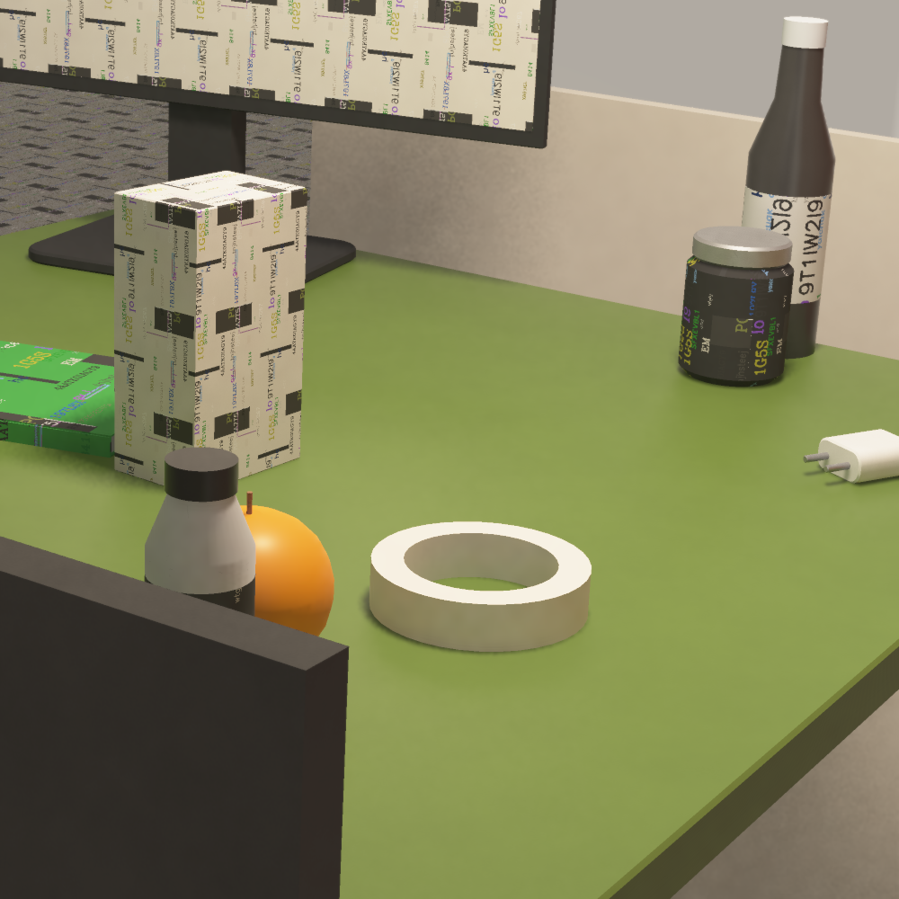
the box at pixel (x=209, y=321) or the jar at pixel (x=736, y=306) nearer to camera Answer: the box
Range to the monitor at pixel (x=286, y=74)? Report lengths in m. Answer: 1.61 m
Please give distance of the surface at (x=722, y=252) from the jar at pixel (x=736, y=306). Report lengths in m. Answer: 0.04 m
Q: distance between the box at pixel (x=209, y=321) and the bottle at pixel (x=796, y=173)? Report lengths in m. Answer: 0.49 m
